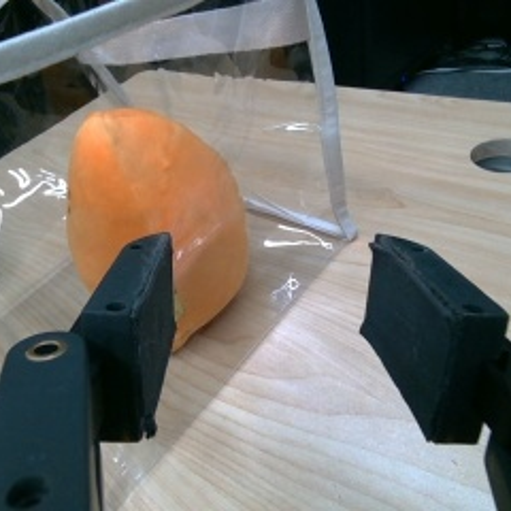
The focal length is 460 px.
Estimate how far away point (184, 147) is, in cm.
25.9
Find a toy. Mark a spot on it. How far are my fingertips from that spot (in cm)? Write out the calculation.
Where the fingertips would meet: pixel (269, 282), depth ~ 11.2 cm
Toy: pixel (156, 209), depth ~ 23.8 cm
Forward = object depth - fingertip depth = 23.8 - 11.2 = 12.6 cm
Right of the fingertips ~ -4.8 cm
Down from the fingertips ~ -3.0 cm
Distance = sqrt(forward**2 + right**2 + down**2) = sqrt(12.6**2 + (-4.8)**2 + (-3.0)**2) = 13.8 cm
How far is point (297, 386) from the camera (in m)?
0.264
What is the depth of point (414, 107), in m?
0.453
